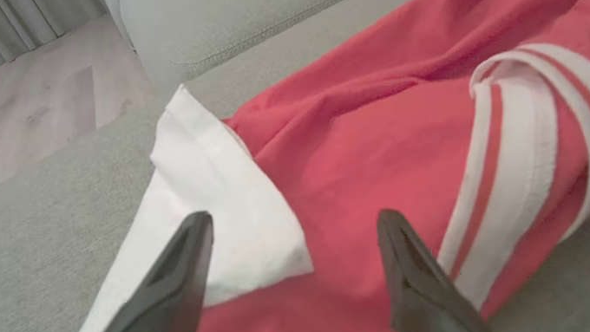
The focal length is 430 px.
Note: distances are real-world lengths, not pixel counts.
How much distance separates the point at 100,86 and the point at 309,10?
1.478m

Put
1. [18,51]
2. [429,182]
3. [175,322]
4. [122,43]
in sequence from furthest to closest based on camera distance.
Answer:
[18,51]
[122,43]
[429,182]
[175,322]

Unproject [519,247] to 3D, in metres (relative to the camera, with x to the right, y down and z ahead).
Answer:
(0.061, 0.022, 0.113)

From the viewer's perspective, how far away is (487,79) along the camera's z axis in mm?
146

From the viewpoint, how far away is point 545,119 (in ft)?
0.386

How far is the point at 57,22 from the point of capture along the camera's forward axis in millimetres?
3132

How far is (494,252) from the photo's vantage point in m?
0.109

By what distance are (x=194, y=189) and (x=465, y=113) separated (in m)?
0.106

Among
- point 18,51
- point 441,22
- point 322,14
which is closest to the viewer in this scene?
point 441,22

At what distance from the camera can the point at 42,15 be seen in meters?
3.068

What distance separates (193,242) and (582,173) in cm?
10.4

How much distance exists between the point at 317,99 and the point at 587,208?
10.8cm

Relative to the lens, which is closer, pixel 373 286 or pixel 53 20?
pixel 373 286

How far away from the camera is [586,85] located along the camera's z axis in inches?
4.65

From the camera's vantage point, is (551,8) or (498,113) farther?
(551,8)

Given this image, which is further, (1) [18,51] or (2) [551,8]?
(1) [18,51]

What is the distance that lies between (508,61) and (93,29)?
3.249 meters

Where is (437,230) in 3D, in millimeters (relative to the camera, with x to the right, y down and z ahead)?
(42, 19, 124)

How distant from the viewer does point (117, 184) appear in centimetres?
24.6

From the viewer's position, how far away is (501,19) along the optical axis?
180 mm

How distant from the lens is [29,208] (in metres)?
0.266

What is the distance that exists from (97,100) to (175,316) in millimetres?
1757

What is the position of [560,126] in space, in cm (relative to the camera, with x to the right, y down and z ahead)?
(7.3, -1.1, 11.6)
